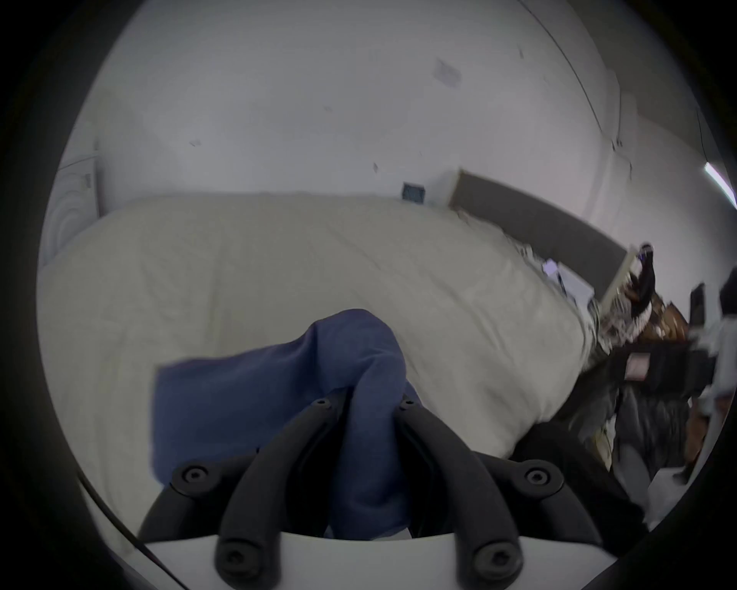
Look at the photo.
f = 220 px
1. How far into the scene is pixel [499, 302], counting from the camera?
46.9 cm.
2. Given pixel [428, 456] and pixel [376, 222], return the one farther from the camera.
Pixel [376, 222].
3. Estimate the camera's range to pixel [316, 272].
39.9 cm.
4. Checking: how far is pixel [456, 362] from my camera right now?
29.0 cm.
5. What's the distance from my viewpoint to pixel [453, 126]?
110.7 cm.
6. What is the direct line distance between pixel [489, 163] and pixel [316, 272]?
178.1 cm.
7. How long would a straight line from pixel [456, 362] to pixel [499, 302] be?
27.3 cm.
8. Based on this photo, what's the distance between pixel [376, 222] and pixel [453, 126]?
109.8 cm.
